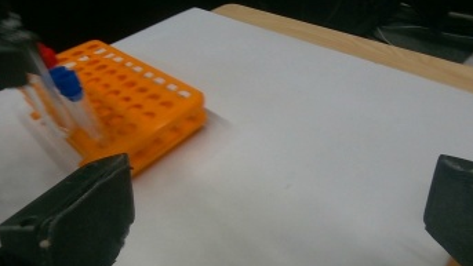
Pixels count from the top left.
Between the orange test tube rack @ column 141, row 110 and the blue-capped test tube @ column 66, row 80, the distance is 87 mm.
